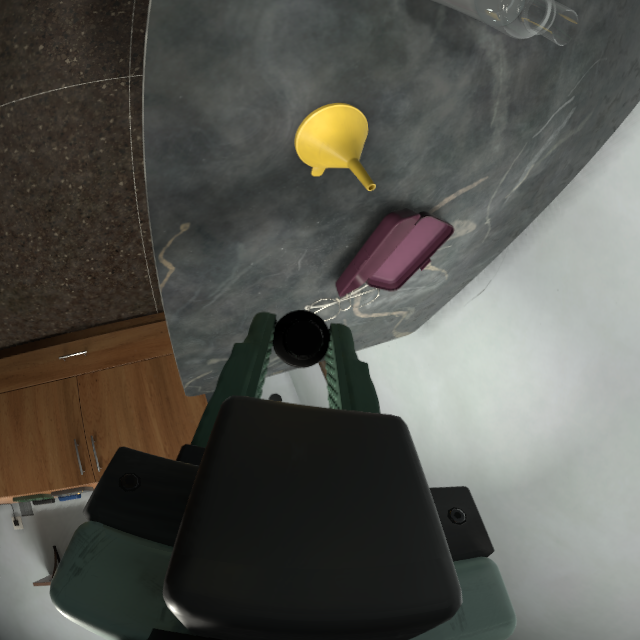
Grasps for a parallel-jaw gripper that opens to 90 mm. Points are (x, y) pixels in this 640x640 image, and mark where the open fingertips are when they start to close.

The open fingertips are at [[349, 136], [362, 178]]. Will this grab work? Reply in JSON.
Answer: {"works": true}

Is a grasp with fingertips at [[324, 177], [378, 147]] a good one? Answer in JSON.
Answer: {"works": true}

